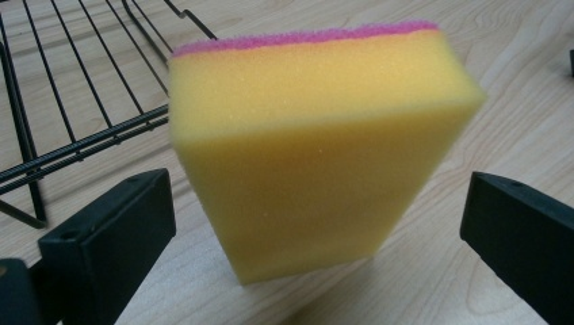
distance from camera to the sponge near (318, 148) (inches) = 2.5
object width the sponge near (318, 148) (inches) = 2.6
